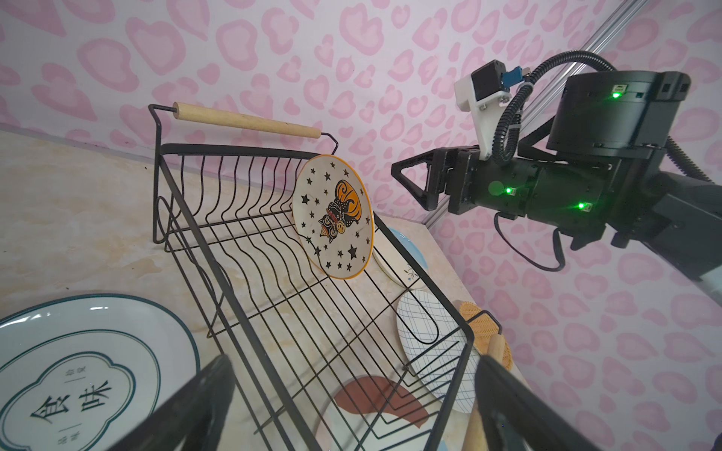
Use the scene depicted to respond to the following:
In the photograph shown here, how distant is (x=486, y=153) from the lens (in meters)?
0.274

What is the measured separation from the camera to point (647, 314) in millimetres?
574

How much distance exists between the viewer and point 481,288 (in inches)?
33.88

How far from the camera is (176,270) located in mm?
376

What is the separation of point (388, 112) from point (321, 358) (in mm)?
538

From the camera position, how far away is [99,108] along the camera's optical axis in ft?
1.396

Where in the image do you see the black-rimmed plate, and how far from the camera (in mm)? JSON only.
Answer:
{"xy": [78, 371], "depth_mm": 259}

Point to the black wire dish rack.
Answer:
(241,118)

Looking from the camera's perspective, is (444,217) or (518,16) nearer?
(518,16)

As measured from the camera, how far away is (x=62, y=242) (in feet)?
1.062

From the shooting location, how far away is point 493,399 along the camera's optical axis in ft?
0.267

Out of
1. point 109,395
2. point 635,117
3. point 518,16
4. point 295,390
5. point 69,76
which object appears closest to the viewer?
point 635,117

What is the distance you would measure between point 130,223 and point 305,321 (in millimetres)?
308

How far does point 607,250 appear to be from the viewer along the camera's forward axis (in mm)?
637

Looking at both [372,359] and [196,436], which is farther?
[372,359]

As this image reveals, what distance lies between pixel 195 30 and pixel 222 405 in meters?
0.515

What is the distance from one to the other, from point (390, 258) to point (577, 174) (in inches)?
19.62

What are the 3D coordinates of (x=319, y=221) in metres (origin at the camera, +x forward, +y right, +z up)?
(0.517, -0.066, 0.007)

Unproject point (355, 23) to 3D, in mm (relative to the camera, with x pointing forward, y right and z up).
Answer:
(479, 9, 359)
